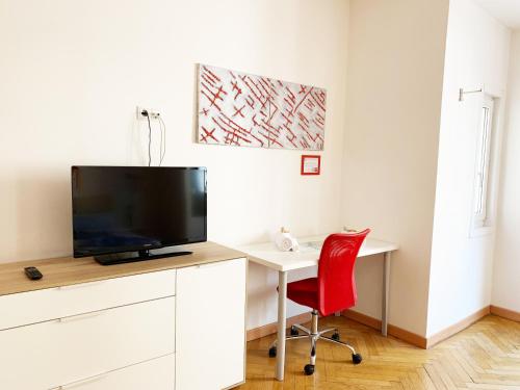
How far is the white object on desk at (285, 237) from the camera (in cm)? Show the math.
Opposite edges: (283, 227), (284, 251)
Real size parallel to the image plane ≈ 17.5 cm
Size in the image = √((284 − 283)² + (251 − 227)²) = 24 px
Focal length ≈ 410 px
Depth = focal length × real size ÷ size in the image = 410 × 17.5 ÷ 24 = 299.0 cm
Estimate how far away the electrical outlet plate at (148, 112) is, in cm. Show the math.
Opposite edges: (136, 112), (160, 113)
Real size parallel to the image plane ≈ 15.6 cm
Size in the image = √((160 − 136)² + (113 − 112)²) = 24 px
Depth = focal length × real size ÷ size in the image = 410 × 15.6 ÷ 24 = 266.5 cm
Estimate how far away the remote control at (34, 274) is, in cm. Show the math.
Opposite edges: (24, 273), (42, 274)
Real size parallel to the image plane ≈ 8.3 cm
Size in the image = √((42 − 24)² + (274 − 273)²) = 18 px
Depth = focal length × real size ÷ size in the image = 410 × 8.3 ÷ 18 = 189.1 cm
